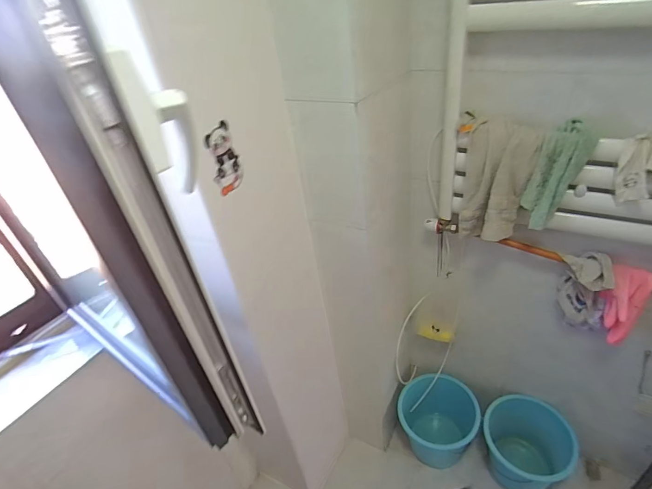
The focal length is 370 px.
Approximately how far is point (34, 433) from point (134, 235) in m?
0.642

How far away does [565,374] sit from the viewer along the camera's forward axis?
1.230 metres

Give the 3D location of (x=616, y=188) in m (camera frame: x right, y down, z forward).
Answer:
(0.666, -0.128, 0.793)

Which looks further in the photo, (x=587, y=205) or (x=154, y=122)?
(x=587, y=205)

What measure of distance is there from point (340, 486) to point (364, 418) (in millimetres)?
261

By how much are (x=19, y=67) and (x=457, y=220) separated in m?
0.926

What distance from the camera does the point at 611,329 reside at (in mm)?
968

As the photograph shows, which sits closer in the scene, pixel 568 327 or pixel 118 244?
pixel 118 244

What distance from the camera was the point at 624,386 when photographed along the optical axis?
1099 millimetres

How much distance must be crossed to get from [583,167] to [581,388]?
2.730 ft

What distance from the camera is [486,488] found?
128.4cm

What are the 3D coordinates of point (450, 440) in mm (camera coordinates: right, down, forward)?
(508, 788, 1455)

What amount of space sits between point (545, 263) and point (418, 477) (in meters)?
0.953

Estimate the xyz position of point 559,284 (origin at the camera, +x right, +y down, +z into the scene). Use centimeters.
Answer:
(69.7, 11.8, 104.4)

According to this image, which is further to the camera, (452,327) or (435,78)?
(452,327)

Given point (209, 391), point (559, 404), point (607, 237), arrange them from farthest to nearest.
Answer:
point (559, 404), point (607, 237), point (209, 391)

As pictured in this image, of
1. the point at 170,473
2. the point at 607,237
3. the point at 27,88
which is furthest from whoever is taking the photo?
the point at 170,473

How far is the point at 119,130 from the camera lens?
351 mm

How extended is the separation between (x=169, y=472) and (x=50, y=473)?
43.5 centimetres

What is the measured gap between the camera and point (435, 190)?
3.464 ft

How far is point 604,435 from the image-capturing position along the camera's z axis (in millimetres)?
1252

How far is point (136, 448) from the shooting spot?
1.010 meters

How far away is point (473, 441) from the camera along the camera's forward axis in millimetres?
1357
